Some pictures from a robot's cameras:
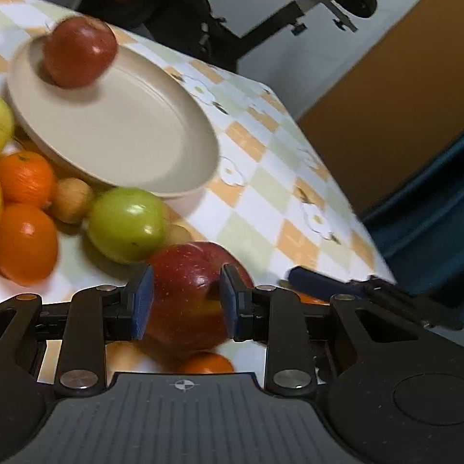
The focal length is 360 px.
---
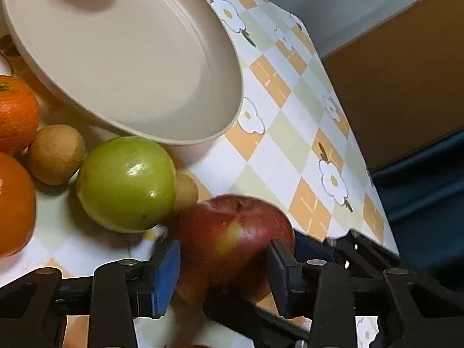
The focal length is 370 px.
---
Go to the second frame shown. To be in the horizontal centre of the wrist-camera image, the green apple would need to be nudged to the right.
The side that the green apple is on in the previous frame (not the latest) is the left.
